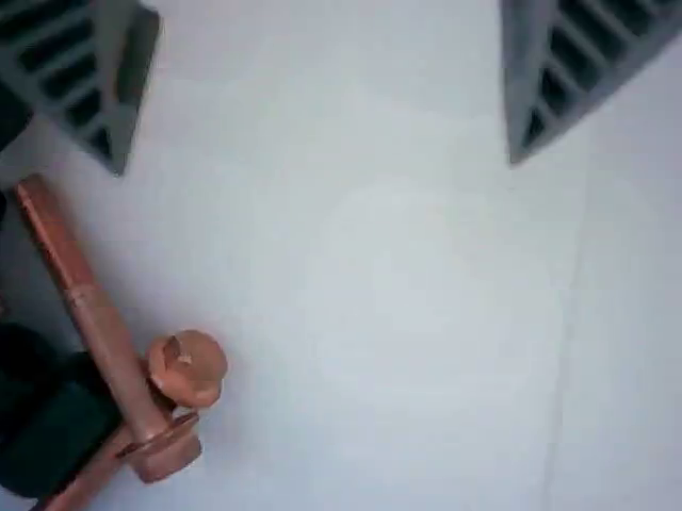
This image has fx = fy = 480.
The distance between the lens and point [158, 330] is 0.224 m.
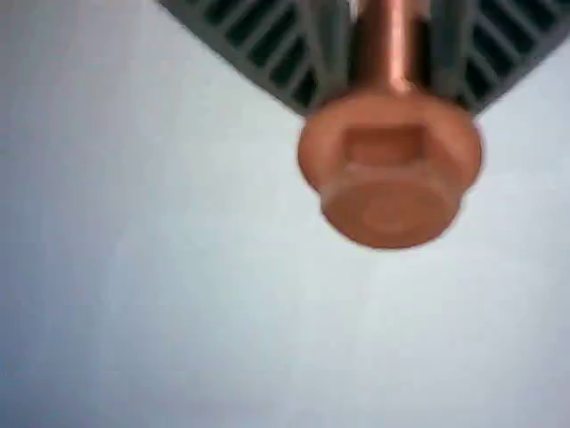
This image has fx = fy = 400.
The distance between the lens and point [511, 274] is 0.229 m.
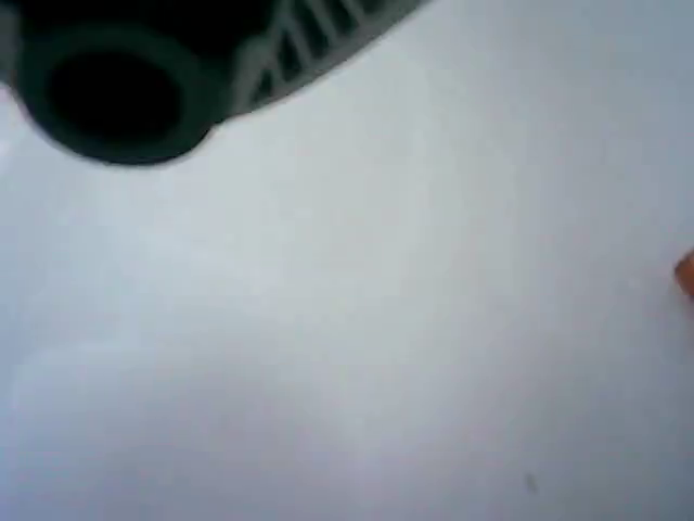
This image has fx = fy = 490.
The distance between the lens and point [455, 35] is 0.156 m.
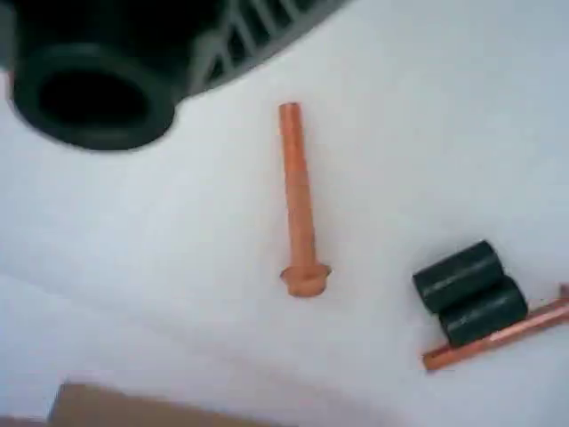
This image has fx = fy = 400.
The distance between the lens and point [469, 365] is 0.313 m.
